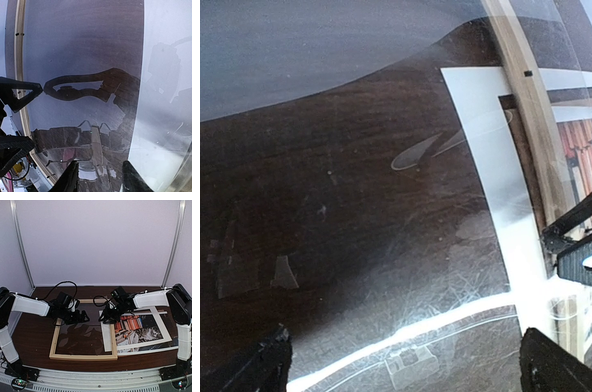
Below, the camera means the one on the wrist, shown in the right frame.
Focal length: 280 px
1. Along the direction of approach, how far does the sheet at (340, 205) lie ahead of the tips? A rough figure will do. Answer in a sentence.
Moving straight along its axis, the tool tip reaches the level of the sheet at (340, 205) after 51mm.
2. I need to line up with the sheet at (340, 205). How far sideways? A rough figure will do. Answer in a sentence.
To be in line with the sheet at (340, 205), the fingertips should slide 31mm left.
